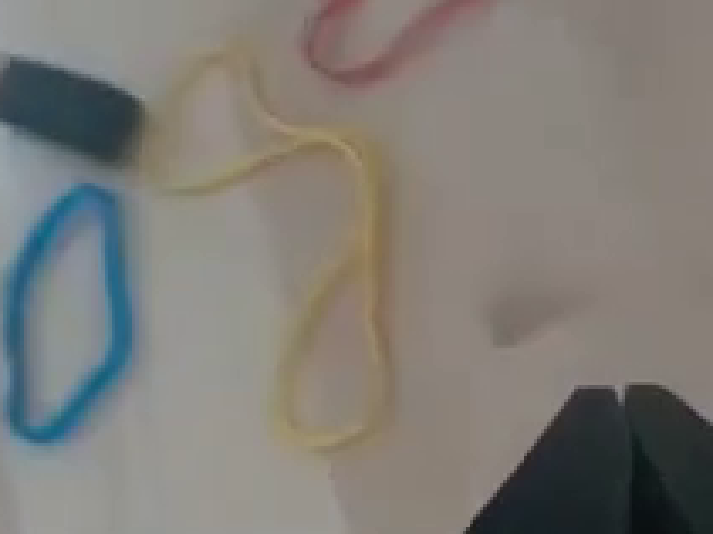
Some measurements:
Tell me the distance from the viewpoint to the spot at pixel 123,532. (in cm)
I'd say 27.7 cm.
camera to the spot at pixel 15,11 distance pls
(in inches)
Looks like 14.5 in.
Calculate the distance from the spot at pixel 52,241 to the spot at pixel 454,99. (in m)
Just about 0.128 m.
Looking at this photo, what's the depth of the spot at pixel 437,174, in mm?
The spot at pixel 437,174 sits about 262 mm away.
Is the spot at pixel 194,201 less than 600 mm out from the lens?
Yes
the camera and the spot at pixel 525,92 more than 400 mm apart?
No
